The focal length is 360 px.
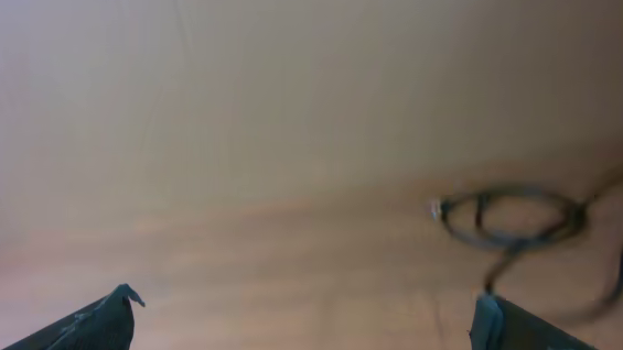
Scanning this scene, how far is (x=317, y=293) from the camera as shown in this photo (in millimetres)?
392

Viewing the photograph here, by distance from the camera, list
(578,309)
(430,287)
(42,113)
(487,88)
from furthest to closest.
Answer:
(42,113) > (487,88) > (430,287) > (578,309)

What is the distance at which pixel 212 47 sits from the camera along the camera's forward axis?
56.3 centimetres

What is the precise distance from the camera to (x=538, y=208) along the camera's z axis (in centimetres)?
44.9

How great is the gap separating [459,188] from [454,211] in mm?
67

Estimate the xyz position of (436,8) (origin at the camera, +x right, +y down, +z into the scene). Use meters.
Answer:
(0.181, -0.243, 0.522)

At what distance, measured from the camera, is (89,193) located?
0.678 metres

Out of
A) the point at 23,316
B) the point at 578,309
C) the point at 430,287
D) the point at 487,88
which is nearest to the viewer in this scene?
the point at 578,309

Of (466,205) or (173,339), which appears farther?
(466,205)

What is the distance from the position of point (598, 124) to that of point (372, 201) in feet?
1.263

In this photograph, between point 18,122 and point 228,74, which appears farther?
point 18,122

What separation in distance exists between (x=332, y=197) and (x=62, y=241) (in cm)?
52.2

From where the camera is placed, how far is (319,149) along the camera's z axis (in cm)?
61.8

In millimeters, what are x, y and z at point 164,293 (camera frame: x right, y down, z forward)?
(-187, 151, 450)

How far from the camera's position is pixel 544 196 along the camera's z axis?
47.0 cm

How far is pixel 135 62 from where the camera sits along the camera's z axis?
578mm

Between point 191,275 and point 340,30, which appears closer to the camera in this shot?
point 191,275

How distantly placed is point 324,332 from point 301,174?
338mm

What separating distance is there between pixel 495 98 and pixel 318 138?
29.0 cm

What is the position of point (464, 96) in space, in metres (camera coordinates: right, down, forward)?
(0.243, -0.125, 0.569)

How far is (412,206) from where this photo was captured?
0.517 meters

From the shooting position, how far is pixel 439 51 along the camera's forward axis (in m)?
0.545

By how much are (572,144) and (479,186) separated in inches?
7.92
